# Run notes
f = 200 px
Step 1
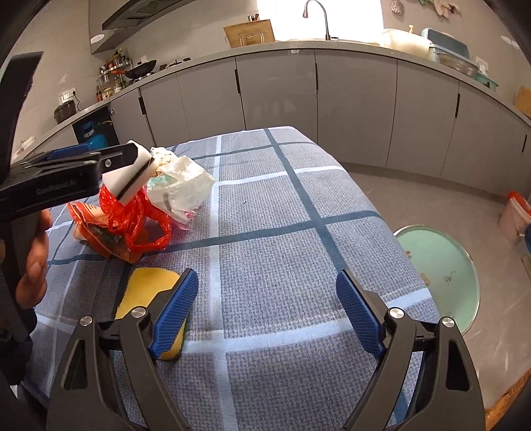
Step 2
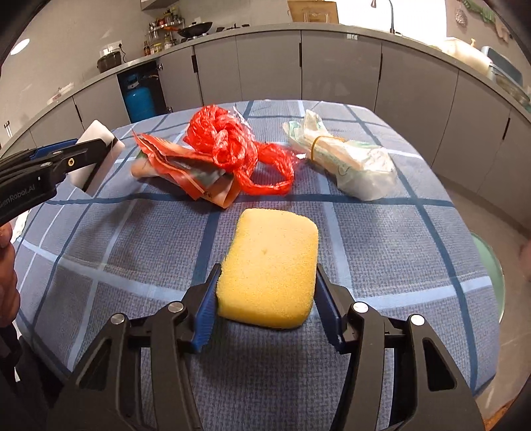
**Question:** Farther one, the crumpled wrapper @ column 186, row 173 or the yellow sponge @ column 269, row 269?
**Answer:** The crumpled wrapper.

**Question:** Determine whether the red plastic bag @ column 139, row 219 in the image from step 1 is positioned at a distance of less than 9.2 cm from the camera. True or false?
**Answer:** False.

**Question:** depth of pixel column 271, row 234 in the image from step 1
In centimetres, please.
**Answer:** 19.9 cm.

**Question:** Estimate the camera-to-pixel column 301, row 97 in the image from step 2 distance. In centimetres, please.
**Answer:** 104.0 cm.

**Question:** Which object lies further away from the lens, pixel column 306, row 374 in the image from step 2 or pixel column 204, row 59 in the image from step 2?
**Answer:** Pixel column 204, row 59 in the image from step 2.

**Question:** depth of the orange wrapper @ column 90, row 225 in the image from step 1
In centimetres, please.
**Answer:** 17.6 cm.

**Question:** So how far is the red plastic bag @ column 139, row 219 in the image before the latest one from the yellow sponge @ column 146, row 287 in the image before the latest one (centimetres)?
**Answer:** 7.3 cm.

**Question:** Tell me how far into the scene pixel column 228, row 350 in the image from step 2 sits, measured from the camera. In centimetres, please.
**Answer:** 10.4 cm.

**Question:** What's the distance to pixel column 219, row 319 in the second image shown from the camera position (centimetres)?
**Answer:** 11.9 cm.

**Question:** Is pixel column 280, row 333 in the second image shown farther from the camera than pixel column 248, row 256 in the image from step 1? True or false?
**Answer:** False.

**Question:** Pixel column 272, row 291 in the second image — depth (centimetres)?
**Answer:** 9.7 cm.

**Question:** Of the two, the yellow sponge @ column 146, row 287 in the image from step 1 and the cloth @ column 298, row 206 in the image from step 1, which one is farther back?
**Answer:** The cloth.

